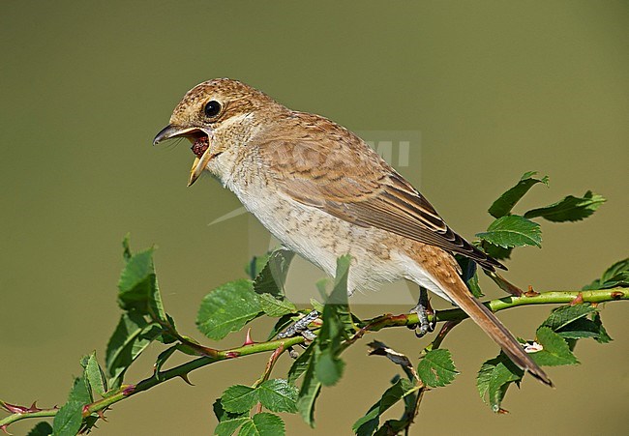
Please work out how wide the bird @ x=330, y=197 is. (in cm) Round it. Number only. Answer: 5
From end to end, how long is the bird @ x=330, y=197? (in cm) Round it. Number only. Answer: 16
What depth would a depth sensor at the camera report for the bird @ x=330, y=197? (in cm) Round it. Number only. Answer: 39
